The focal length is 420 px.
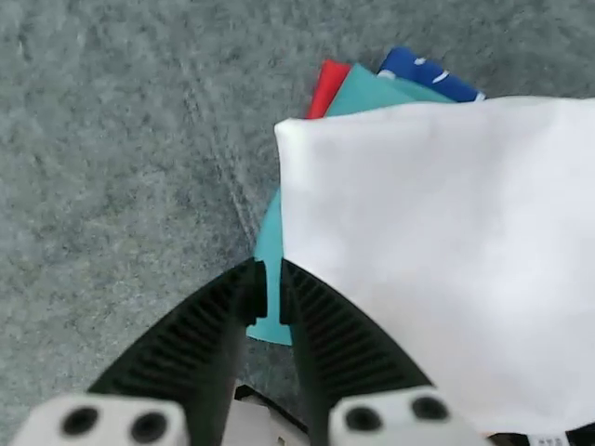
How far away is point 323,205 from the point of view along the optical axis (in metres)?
0.17

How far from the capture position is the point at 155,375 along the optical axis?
86mm

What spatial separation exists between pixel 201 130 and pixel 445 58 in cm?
14.5

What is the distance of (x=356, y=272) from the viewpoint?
176 millimetres

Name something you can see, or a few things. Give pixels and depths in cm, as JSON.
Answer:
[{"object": "teal shirt", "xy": [269, 229], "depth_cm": 19.9}, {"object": "red shirt", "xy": [327, 79], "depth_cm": 23.1}, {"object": "white shirt", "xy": [446, 251], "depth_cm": 18.8}, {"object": "blue shirt", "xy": [428, 73], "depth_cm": 22.5}]

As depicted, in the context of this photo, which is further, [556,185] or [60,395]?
[60,395]

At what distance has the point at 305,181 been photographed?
17.4 cm

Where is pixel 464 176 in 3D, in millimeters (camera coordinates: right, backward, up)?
(75, -185, 18)

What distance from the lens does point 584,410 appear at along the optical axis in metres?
0.18

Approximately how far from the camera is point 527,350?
188 mm

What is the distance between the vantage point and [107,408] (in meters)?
0.07

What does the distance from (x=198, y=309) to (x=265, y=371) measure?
0.493 feet

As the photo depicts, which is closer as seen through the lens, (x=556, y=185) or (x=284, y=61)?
(x=556, y=185)

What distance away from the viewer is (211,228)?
9.48 inches

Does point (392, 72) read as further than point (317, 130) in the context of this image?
Yes

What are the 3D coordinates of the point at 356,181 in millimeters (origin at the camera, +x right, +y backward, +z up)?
(27, -178, 15)

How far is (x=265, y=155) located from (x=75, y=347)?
0.16 metres
